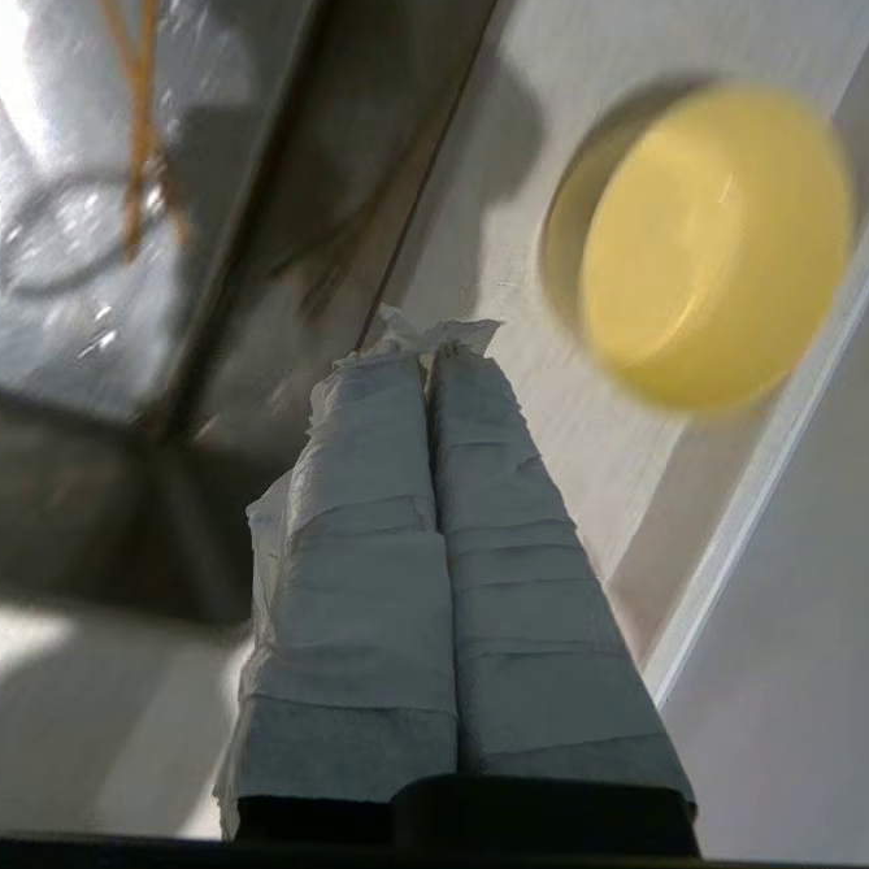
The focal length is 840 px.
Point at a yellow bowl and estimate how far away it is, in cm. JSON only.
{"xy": [712, 247], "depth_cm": 34.7}
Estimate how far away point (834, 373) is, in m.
0.351
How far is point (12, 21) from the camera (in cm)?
44.4
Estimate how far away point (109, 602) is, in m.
0.340
